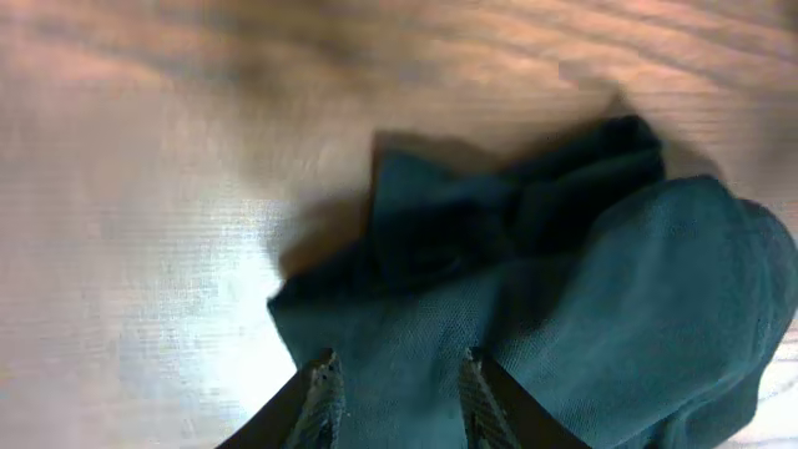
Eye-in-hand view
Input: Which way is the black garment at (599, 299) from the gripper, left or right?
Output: Right.
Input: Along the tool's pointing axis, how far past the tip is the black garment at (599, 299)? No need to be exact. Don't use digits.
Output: Six centimetres.
